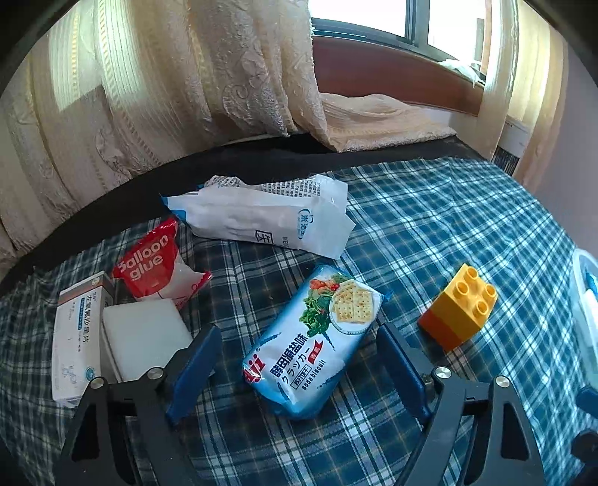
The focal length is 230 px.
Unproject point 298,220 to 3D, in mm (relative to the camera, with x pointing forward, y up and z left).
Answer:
(148, 28, 1)

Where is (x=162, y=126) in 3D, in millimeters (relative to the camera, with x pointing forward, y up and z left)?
(198, 158, 160)

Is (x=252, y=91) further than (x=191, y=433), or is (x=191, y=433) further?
(x=252, y=91)

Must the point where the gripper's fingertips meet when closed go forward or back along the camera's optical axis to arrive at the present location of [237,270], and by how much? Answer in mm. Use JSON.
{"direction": "forward", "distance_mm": 30}

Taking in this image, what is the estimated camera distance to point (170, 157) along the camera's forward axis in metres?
0.25

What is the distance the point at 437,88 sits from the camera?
13.00 inches

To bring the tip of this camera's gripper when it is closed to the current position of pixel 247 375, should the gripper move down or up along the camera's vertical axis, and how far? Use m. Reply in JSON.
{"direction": "down", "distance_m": 0.018}

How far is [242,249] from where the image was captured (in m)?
0.17

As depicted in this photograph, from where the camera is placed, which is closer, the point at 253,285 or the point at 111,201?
the point at 253,285

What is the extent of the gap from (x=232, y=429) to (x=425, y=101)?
594 mm

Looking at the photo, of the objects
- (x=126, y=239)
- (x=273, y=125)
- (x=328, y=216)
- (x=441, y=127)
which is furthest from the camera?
(x=441, y=127)

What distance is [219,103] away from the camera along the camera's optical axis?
17.8 cm

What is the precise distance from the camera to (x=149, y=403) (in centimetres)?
5.1

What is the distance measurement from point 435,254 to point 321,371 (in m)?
0.14

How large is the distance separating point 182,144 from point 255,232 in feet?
0.66

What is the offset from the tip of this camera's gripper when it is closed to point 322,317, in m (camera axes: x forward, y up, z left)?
(-0.016, 0.007, -0.012)

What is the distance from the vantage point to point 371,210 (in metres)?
0.20

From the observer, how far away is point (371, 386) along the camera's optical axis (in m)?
0.11

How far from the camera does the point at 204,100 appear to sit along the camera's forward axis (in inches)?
6.80

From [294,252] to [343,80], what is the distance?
296 mm

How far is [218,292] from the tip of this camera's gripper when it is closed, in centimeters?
6.0

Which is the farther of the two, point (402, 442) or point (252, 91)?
point (252, 91)

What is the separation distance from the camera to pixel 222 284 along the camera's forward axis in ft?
0.50

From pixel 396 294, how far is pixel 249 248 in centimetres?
11.4

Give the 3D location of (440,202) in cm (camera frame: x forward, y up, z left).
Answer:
(21.2, 6.5, -15.3)

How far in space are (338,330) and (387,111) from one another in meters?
0.34

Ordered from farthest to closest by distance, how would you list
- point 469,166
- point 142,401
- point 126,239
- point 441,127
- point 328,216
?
point 441,127, point 469,166, point 126,239, point 328,216, point 142,401
